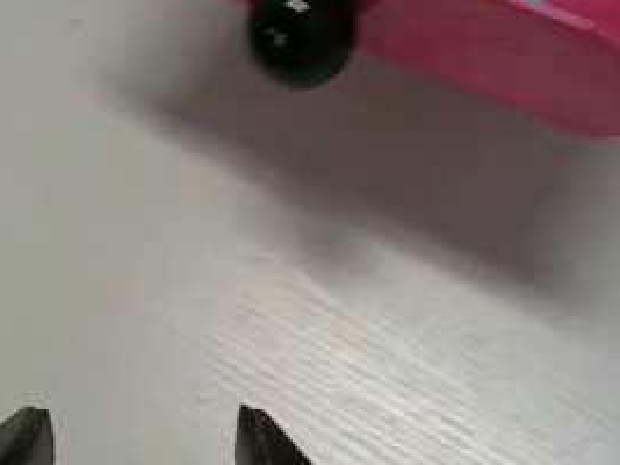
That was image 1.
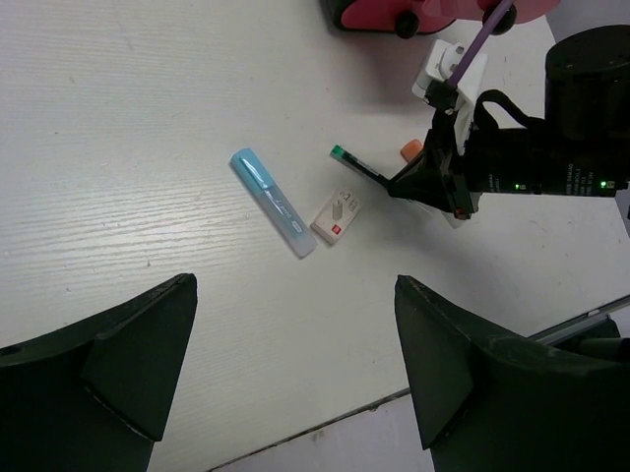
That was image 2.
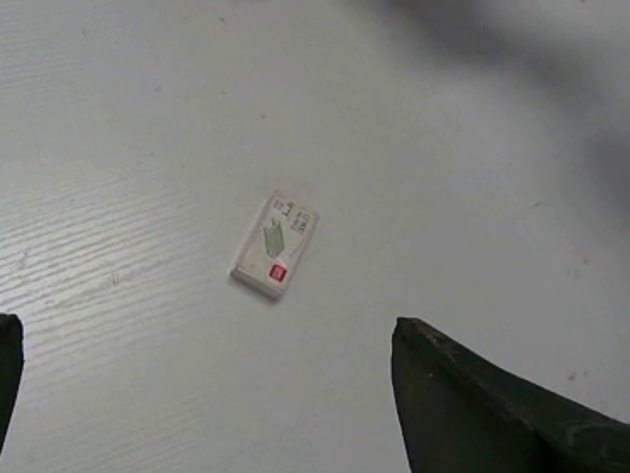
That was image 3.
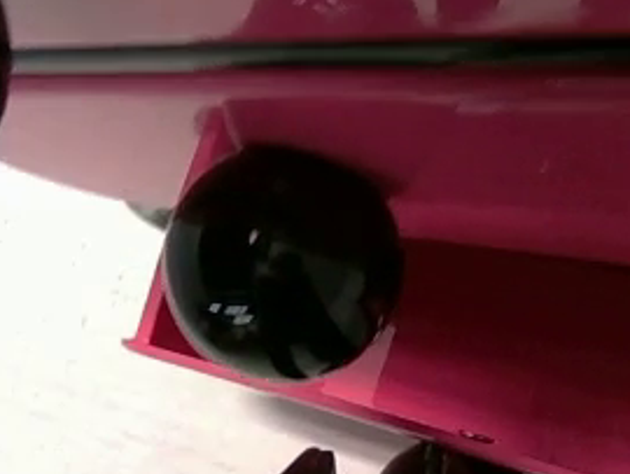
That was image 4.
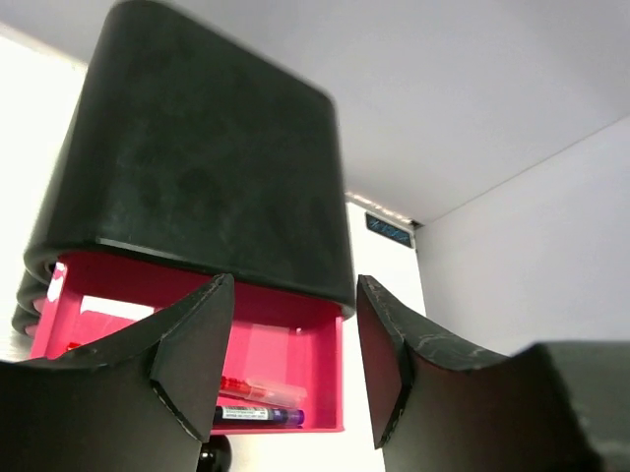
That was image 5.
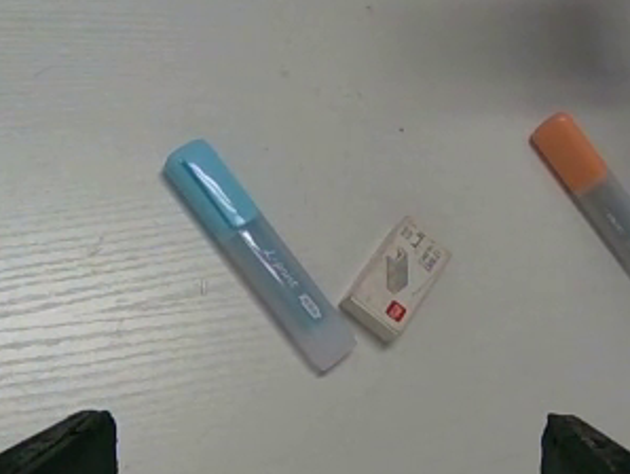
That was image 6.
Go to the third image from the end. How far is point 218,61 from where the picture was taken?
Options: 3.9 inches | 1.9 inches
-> 3.9 inches
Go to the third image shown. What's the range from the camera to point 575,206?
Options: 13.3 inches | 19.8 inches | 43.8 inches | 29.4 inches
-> 19.8 inches
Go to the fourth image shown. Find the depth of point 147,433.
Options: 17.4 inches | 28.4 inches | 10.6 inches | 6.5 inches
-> 10.6 inches
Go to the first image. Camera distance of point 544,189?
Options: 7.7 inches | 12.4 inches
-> 12.4 inches
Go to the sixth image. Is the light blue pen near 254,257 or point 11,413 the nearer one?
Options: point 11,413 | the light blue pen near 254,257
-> point 11,413
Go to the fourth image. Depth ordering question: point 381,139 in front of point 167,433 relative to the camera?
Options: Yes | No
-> Yes
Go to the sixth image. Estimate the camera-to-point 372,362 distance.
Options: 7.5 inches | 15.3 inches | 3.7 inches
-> 15.3 inches
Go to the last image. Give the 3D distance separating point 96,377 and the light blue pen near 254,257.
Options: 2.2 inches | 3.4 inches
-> 3.4 inches
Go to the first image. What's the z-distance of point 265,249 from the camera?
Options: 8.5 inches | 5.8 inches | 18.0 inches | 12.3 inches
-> 12.3 inches
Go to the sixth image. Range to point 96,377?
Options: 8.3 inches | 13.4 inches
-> 13.4 inches
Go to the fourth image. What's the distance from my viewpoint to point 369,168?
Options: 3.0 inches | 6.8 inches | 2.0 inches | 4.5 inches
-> 4.5 inches
